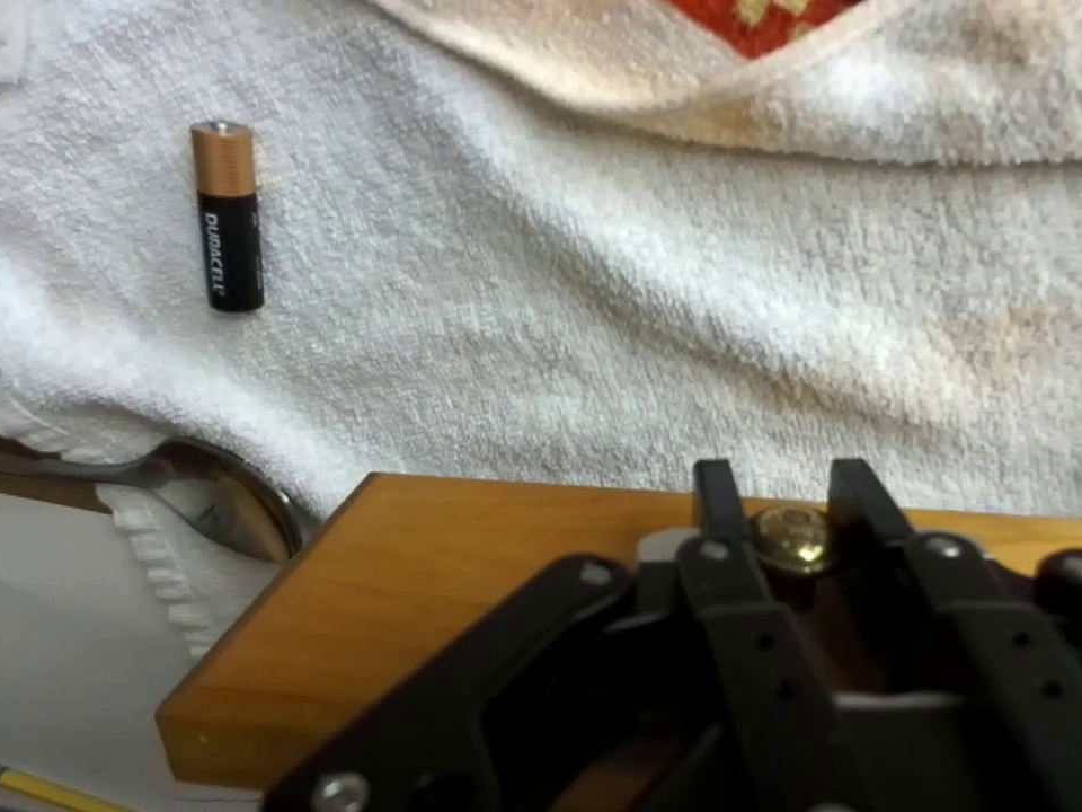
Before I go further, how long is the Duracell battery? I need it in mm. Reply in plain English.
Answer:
Roughly 51 millimeters.
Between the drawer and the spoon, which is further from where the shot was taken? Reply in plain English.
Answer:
The spoon is the more distant one.
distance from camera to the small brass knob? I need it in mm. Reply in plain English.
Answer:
About 145 millimeters.
